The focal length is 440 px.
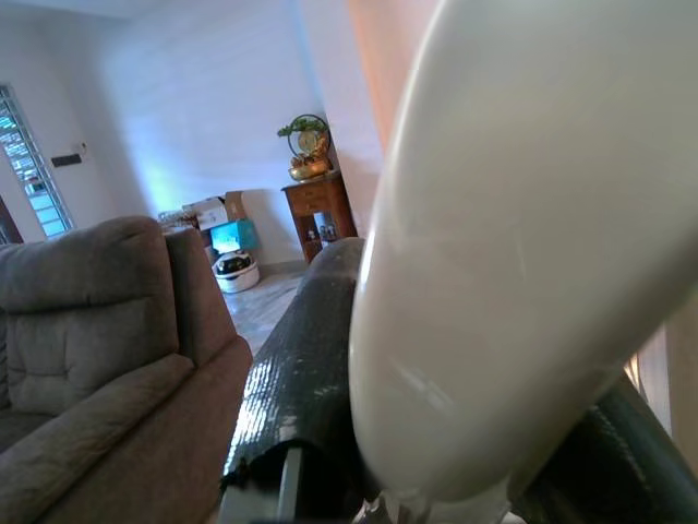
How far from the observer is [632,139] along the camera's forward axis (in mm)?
50

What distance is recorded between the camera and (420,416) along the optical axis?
0.217 ft

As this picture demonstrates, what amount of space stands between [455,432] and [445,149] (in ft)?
0.13

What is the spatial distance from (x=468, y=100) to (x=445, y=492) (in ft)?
0.20

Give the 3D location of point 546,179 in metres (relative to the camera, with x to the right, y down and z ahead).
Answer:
(0.024, -0.009, 0.054)

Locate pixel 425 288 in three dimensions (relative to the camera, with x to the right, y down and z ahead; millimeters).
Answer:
(11, 5, 63)

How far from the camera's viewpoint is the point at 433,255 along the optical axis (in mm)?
62

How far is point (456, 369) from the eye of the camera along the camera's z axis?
0.204 feet

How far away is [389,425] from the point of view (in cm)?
6.9

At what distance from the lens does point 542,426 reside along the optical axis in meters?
0.06

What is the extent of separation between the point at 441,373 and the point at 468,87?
0.128 feet

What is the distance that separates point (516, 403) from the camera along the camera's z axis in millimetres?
61

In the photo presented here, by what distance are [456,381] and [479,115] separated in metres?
0.04

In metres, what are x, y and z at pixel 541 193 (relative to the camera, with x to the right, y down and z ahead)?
(0.024, -0.008, 0.055)

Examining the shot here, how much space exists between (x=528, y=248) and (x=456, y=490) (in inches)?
1.64

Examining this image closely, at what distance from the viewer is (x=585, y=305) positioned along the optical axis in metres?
0.06

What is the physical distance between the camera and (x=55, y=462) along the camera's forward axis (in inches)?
35.05

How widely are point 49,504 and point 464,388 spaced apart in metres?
1.10
